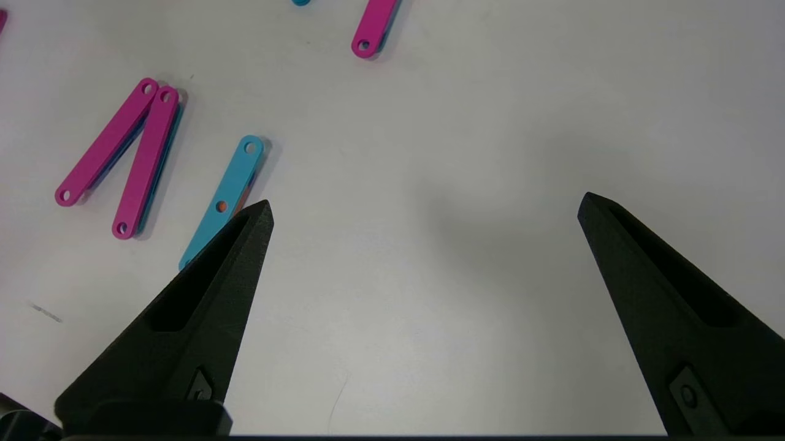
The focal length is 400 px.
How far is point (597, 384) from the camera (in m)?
0.255
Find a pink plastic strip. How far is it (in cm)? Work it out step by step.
Position in the image: (167, 97)
Edge pixels: (121, 239), (170, 87)
Apparent size = √((170 - 121)² + (239 - 87)²) = 160 px
Physical size ≈ 13.0 cm
Distance from the camera = focal length × physical size / apparent size = 400 × 13.0 / 160 = 32.5 cm
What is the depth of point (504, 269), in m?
0.274
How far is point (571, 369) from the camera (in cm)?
25.8
